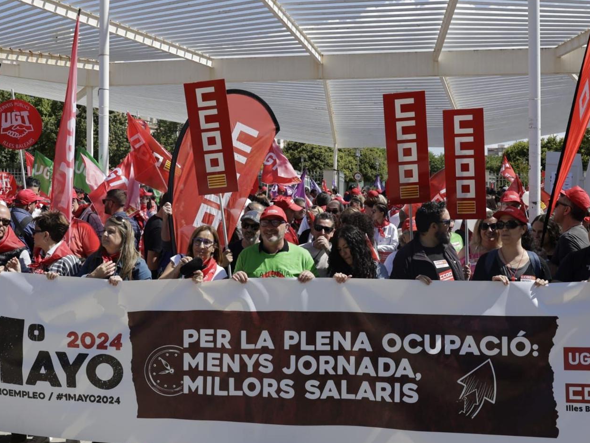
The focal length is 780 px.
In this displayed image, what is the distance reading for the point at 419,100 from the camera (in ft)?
20.2

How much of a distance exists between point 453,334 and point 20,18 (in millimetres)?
17378

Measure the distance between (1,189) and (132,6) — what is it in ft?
17.8

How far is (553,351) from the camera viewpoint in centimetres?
473

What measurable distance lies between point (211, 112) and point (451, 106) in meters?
26.1

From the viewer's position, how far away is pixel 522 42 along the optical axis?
884 inches

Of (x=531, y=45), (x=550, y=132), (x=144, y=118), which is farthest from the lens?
(x=144, y=118)

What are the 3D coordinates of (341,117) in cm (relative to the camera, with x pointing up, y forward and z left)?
(479, 3567, -215)

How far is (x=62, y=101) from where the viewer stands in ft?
140

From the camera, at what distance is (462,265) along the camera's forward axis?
6029mm

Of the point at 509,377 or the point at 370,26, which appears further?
the point at 370,26

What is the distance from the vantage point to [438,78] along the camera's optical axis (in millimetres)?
26938

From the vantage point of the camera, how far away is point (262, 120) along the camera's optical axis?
21.9 feet

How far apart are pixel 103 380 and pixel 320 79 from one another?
69.9 feet

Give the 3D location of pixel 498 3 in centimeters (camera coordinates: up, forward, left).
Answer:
(495, 1757, -460)

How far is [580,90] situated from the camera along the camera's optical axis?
610 cm

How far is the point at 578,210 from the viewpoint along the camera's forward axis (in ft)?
22.3

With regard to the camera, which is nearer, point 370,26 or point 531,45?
point 531,45

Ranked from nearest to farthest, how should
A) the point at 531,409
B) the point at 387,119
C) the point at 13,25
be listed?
the point at 531,409, the point at 387,119, the point at 13,25

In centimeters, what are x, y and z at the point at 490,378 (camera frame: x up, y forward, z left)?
(-95, 479, -119)

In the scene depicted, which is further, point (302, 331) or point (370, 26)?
point (370, 26)

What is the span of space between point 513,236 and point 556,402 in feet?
3.54

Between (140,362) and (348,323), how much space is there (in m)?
1.42
